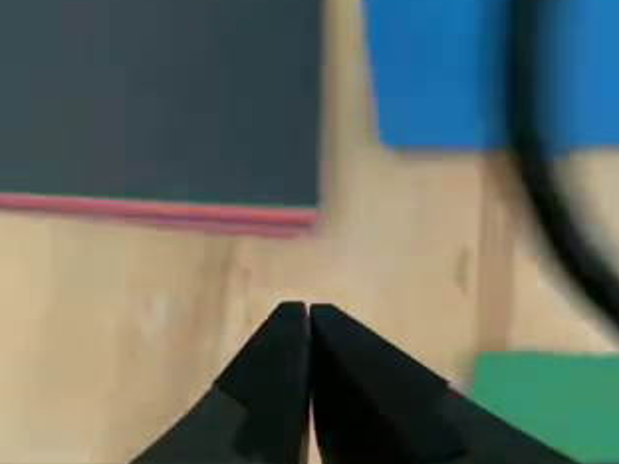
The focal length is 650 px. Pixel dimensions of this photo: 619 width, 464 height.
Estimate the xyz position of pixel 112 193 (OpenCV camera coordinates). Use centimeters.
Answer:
(-7.7, -1.5, 24.6)

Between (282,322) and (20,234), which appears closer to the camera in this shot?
(282,322)

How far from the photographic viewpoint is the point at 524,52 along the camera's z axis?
27.8 cm

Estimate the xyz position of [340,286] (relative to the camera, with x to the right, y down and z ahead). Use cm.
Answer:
(1.1, 2.1, 24.9)

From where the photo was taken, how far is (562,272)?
261 mm

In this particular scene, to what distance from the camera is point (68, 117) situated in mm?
250

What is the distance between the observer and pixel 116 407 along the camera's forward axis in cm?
22.9

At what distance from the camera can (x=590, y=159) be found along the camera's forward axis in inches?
10.78

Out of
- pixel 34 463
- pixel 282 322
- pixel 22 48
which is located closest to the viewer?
pixel 282 322

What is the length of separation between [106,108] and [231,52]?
0.06 metres

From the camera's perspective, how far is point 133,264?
242 millimetres

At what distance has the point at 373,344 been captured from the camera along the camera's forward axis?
91 mm

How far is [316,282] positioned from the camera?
0.815ft

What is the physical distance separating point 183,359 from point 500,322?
0.12 metres

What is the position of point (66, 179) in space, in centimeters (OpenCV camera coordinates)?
(-9.5, -2.0, 24.4)

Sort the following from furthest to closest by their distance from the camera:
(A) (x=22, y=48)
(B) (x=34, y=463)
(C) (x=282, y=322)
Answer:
1. (A) (x=22, y=48)
2. (B) (x=34, y=463)
3. (C) (x=282, y=322)

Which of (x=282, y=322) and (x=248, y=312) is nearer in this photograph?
(x=282, y=322)

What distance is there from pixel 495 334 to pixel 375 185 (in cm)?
7.3

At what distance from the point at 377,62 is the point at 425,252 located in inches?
3.17

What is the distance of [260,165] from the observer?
10.03 inches

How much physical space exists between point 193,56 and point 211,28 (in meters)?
0.01

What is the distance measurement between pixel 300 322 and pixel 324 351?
11 millimetres

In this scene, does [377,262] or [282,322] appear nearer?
[282,322]
